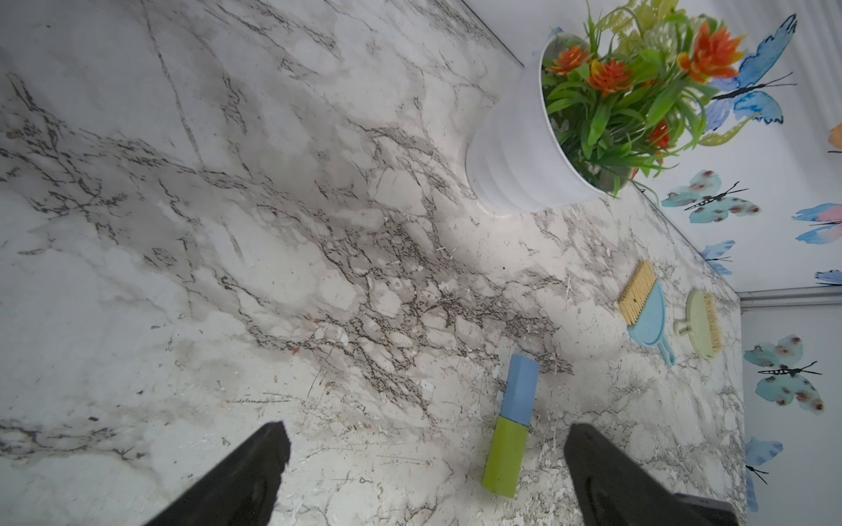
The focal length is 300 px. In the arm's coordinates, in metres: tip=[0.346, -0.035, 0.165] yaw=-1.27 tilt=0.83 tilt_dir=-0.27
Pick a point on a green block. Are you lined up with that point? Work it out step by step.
Green block: pixel (504, 457)
Going straight down, the gripper lands at: (322, 377)
Offset right in the picture ~ 0.166 m
Offset up in the picture ~ -0.076 m
Picture right, in the arm's axes = (cos(yaw), sin(yaw)) = (cos(-1.27), sin(-1.27)) = (0.296, -0.955)
Picture up, in the arm's axes = (-sin(yaw), cos(yaw)) = (0.955, 0.296)
Move = offset right * picture right + offset up * picture up = 0.166 * (0.296, -0.955) + (-0.076) * (0.955, 0.296) = (-0.023, -0.181) m
Target = tip + move = (0.346, -0.035) + (-0.023, -0.181) = (0.323, -0.216) m
Length of the move = sqrt((-0.023)**2 + (-0.181)**2) = 0.182 m
Lined up (within 0.02 m)? 0.182 >= 0.02, so no
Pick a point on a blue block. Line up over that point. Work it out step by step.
Blue block: pixel (521, 391)
Going straight down, the gripper lands at: (322, 377)
Offset right in the picture ~ 0.192 m
Offset up in the picture ~ -0.024 m
Picture right, in the arm's axes = (cos(yaw), sin(yaw)) = (cos(-1.27), sin(-1.27)) = (0.296, -0.955)
Picture up, in the arm's axes = (-sin(yaw), cos(yaw)) = (0.955, 0.296)
Move = offset right * picture right + offset up * picture up = 0.192 * (0.296, -0.955) + (-0.024) * (0.955, 0.296) = (0.034, -0.190) m
Target = tip + move = (0.346, -0.035) + (0.034, -0.190) = (0.380, -0.225) m
Length of the move = sqrt(0.034**2 + (-0.190)**2) = 0.193 m
Lined up already (within 0.02 m)? 0.193 >= 0.02, so no
